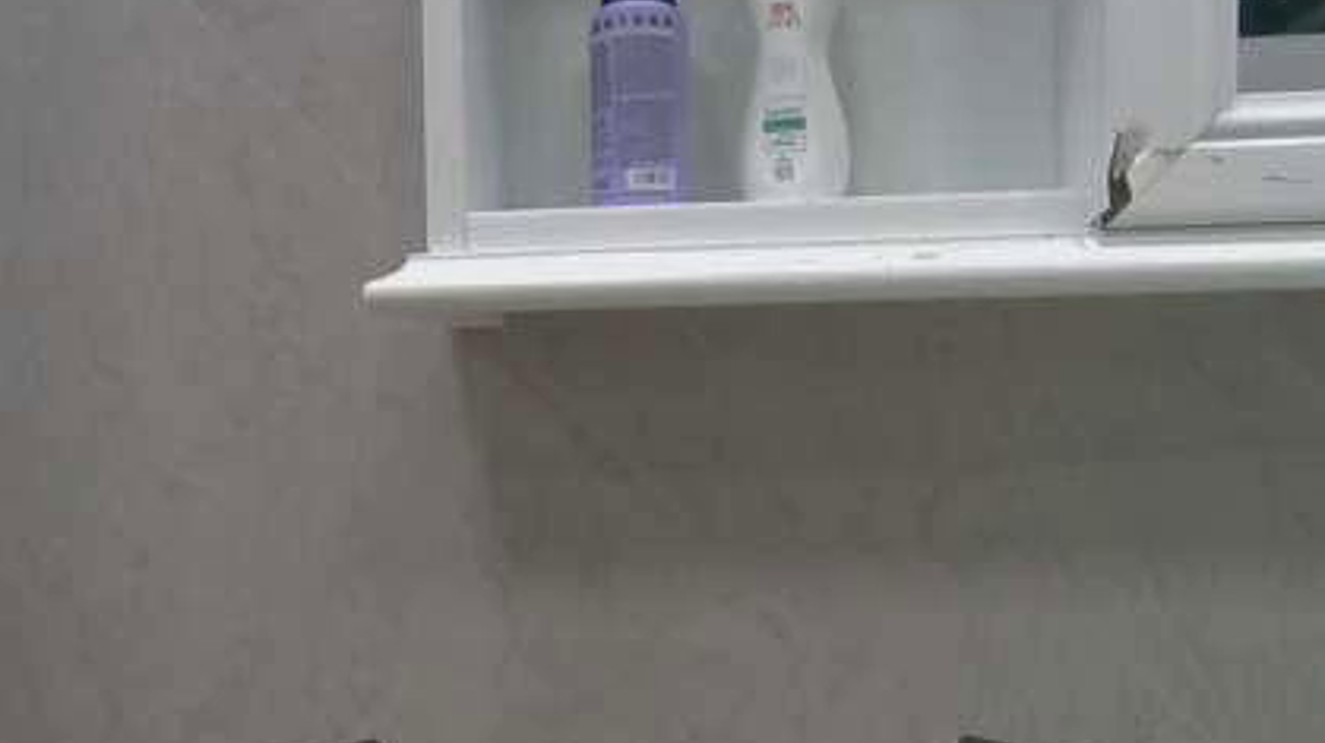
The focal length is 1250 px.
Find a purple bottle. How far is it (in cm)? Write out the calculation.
Location: (637, 74)
Edges: (589, 71), (690, 71)
Apparent size = 690 - 589 = 101 px
Real size: about 4.5 cm
Depth = focal length * real size / apparent size = 1250 * 4.5 / 101 = 55.7 cm
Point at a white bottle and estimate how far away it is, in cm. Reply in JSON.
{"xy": [785, 42], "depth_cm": 54.0}
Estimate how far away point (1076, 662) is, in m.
0.601
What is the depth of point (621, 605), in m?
0.625
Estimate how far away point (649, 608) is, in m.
0.623
